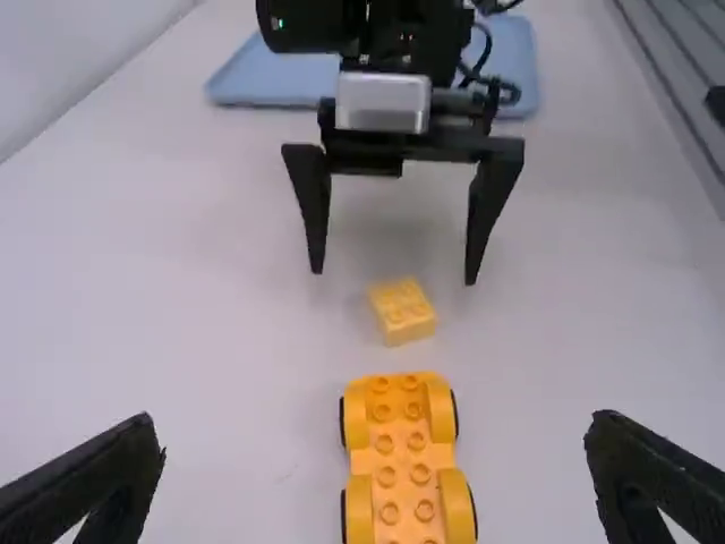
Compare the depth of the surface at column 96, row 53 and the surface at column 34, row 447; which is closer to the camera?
The surface at column 34, row 447 is the nearer one.
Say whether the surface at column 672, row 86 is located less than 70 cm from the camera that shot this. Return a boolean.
True
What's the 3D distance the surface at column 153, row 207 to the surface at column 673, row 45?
That's roughly 60 cm.
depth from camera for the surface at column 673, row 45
The camera is 52 cm from the surface at column 673, row 45.
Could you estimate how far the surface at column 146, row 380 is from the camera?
About 28 cm from the camera.
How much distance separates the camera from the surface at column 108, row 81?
57 cm.
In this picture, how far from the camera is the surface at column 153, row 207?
The camera is 39 cm from the surface at column 153, row 207.
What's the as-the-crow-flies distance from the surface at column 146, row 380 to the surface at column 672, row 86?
Roughly 57 cm.
